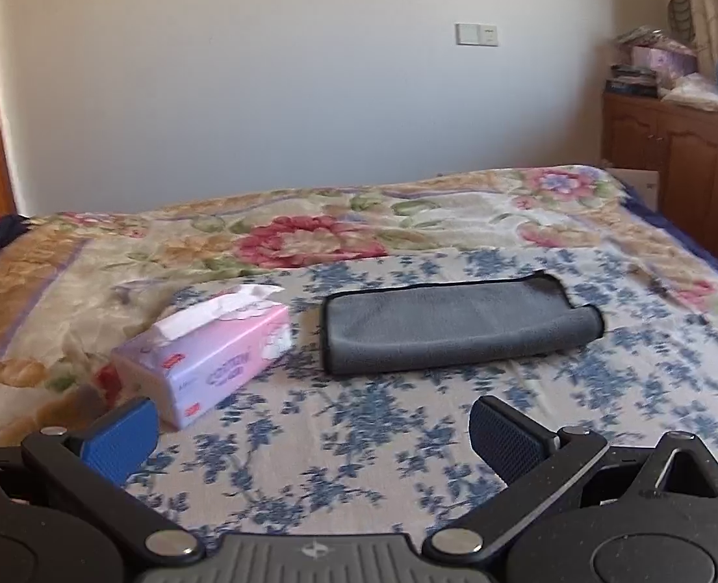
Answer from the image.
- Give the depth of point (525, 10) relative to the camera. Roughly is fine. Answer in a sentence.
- Looking through the camera, point (525, 10) is about 1631 mm away.
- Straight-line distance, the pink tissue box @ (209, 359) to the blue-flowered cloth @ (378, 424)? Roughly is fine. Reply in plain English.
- Straight-line distance, the pink tissue box @ (209, 359) to the blue-flowered cloth @ (378, 424): 153 mm.
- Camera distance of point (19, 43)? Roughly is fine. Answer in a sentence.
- The camera depth at point (19, 43) is 1406 mm.
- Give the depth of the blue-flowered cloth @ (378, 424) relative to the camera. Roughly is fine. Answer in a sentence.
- Relative to the camera, the blue-flowered cloth @ (378, 424) sits at a depth of 393 mm.
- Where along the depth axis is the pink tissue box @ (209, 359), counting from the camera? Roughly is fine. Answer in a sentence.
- Looking through the camera, the pink tissue box @ (209, 359) is about 396 mm away.
